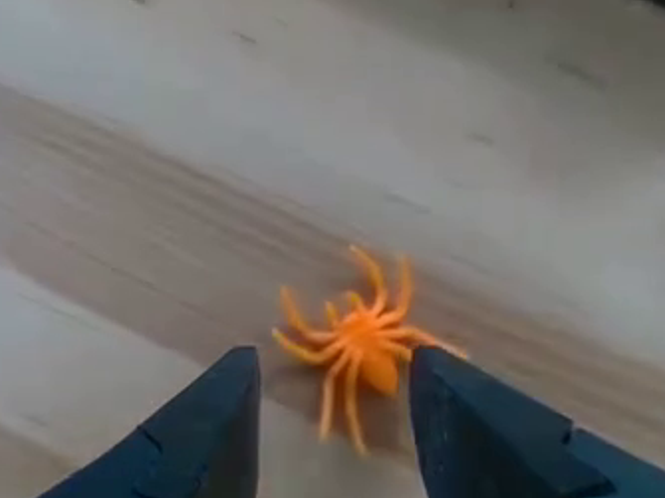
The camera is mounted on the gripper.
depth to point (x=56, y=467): 5 in
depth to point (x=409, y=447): 5 in
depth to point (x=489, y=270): 5 in
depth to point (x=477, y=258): 5 in
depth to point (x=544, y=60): 5 in
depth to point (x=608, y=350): 5 in
